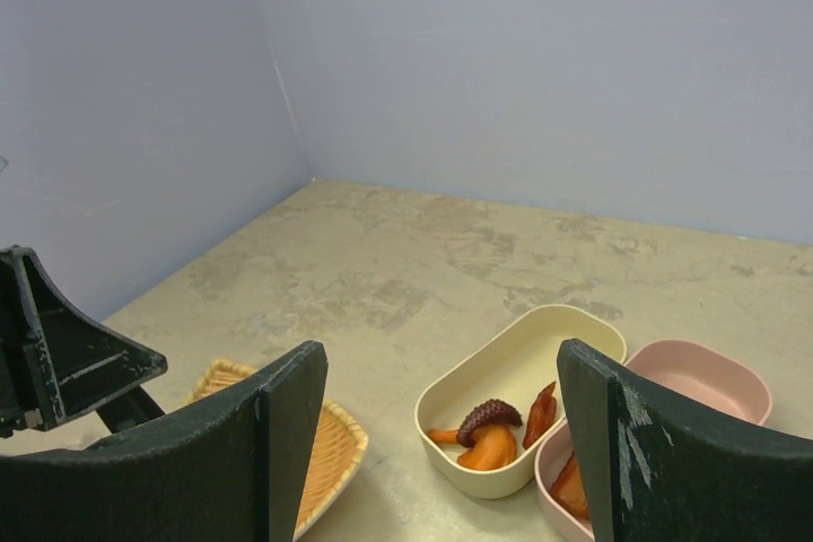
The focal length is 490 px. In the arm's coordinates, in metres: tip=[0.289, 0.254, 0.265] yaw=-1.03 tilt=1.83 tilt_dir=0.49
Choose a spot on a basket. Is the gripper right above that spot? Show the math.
Basket: at (341, 440)
Where the gripper would land: below the picture
Error right in the picture: about -0.114 m
Error up in the picture: about 0.143 m
Picture right, in the arm's axes = (cos(yaw), sin(yaw)) = (cos(-1.03), sin(-1.03)) = (0.515, -0.857)
Picture up, in the arm's axes = (-sin(yaw), cos(yaw)) = (0.857, 0.515)
Move = error right * picture right + error up * picture up = -0.114 * (0.515, -0.857) + 0.143 * (0.857, 0.515) = (0.064, 0.171) m
Target = tip + move = (0.289, 0.254) + (0.064, 0.171) = (0.353, 0.425) m
Distance to move = sqrt(0.064^2 + 0.171^2) = 0.183 m
Lined up (within 0.02 m)? 0.183 >= 0.02, so no
